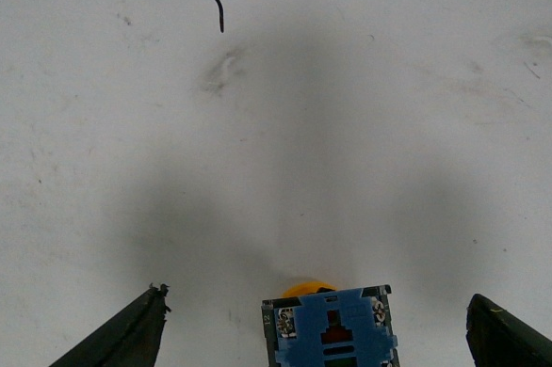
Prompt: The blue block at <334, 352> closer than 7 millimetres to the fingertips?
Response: no

